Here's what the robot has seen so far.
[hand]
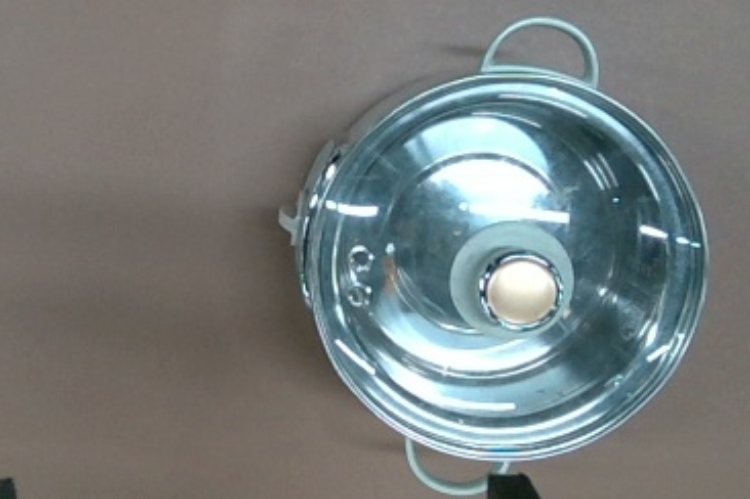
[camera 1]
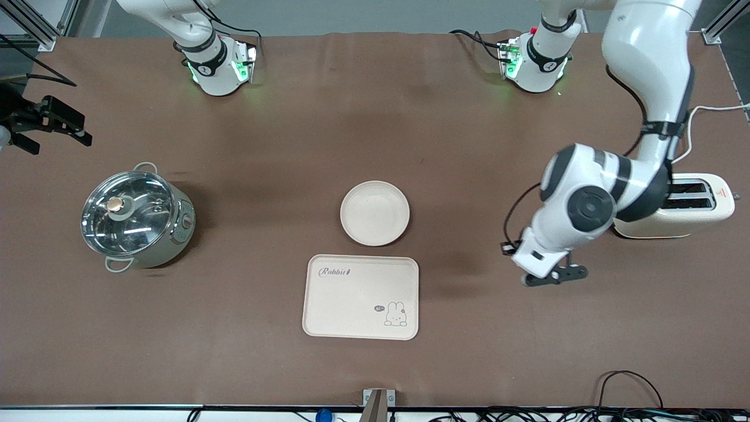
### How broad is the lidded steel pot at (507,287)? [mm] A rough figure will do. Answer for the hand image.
Around 245 mm, I'd say.

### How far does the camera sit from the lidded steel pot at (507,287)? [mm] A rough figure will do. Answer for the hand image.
It's roughly 437 mm from the lens.

